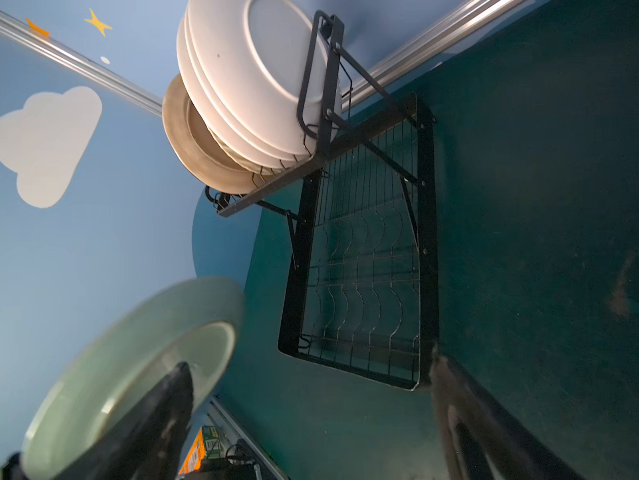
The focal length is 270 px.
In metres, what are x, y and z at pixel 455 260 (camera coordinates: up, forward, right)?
(-0.025, 0.384, 0.186)

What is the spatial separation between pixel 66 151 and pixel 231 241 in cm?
47.0

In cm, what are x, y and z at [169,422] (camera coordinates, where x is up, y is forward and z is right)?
(-5.0, 8.1, -4.5)

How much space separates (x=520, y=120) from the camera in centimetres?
36.5

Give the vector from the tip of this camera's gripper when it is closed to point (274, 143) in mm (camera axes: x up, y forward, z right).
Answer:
(135, 162, -38)

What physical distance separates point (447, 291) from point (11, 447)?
0.906 metres

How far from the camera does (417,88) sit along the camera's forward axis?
0.519m

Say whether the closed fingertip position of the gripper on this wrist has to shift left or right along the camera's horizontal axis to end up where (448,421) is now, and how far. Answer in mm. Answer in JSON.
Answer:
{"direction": "right", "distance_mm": 47}

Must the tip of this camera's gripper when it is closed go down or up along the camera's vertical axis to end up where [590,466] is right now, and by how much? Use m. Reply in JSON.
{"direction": "down", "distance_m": 0.137}

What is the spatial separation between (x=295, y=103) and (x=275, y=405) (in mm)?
574

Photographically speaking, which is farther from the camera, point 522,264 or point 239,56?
point 522,264

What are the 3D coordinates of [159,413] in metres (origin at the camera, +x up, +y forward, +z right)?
(-0.045, 0.075, -0.045)

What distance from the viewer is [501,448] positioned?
0.069m

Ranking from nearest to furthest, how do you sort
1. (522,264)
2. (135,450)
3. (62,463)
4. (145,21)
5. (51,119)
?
(135,450), (62,463), (522,264), (145,21), (51,119)

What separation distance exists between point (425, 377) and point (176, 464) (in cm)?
29.3

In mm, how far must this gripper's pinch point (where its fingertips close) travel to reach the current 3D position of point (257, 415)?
646

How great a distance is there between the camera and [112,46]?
23.11 inches

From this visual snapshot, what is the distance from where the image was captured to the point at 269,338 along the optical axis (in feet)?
2.227

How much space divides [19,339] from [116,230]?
0.282 metres

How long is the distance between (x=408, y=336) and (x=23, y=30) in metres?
1.025

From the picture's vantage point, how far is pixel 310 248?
0.597 metres

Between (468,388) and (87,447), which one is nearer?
(468,388)

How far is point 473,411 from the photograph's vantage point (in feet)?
0.255

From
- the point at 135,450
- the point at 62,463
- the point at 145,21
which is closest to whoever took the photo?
the point at 135,450

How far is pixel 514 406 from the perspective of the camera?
0.304m

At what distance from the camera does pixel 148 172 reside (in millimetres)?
736

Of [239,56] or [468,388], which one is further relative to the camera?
[239,56]
